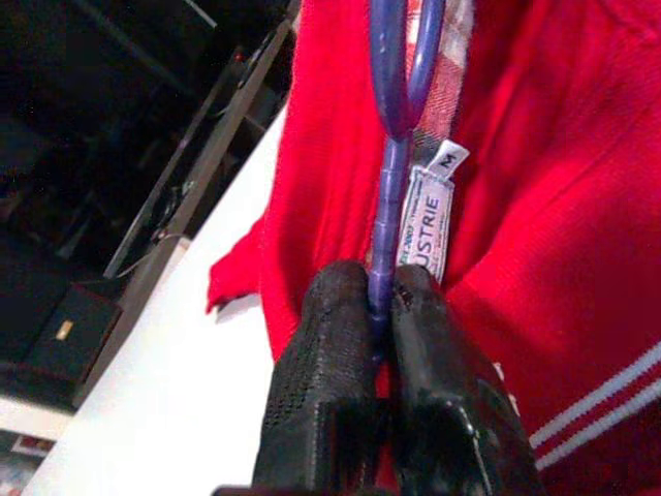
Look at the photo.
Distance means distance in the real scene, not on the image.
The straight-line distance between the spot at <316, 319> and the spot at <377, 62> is 1.6 in.
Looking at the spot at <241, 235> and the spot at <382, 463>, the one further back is the spot at <241, 235>.
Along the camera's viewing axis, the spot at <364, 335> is 2.7 in out.
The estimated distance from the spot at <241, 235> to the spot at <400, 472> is 18.8 in.
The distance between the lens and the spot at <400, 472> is 2.5 in.
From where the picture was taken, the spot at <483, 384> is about 2.4 in away.
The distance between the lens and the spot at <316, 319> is 2.7 in.
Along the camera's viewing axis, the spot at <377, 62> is 2.5 in out.
